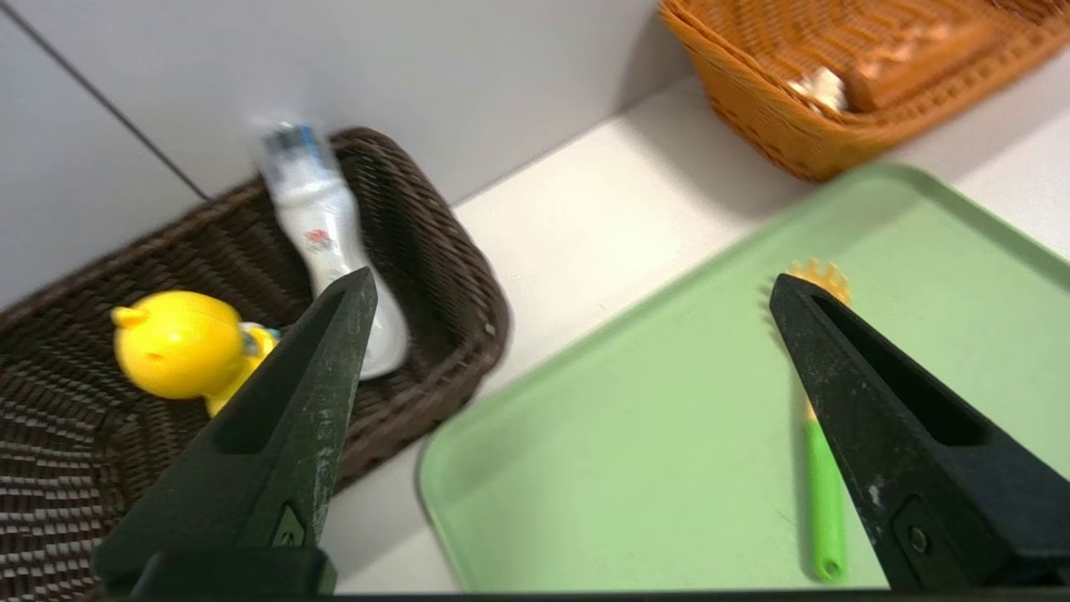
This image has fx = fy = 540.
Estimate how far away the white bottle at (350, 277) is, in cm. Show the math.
Physical size ≈ 15.2 cm
Edges: (277, 126), (394, 369)
Apparent size = √((394 − 277)² + (369 − 126)²) = 270 px
Depth = focal length × physical size ÷ apparent size = 540 × 15.2 ÷ 270 = 30.4 cm
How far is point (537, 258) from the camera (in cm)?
39.6
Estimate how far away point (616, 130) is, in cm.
44.8
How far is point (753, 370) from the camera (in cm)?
31.7
